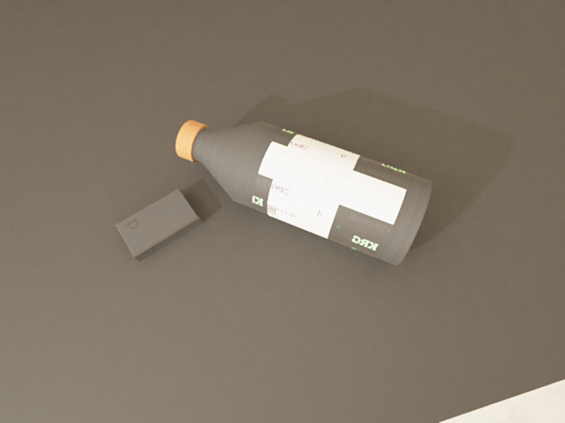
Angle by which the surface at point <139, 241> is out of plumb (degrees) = 90
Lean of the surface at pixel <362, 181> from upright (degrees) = 87
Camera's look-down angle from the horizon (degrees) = 64
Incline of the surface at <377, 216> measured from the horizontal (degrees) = 36
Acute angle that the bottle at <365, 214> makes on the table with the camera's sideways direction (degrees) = 24
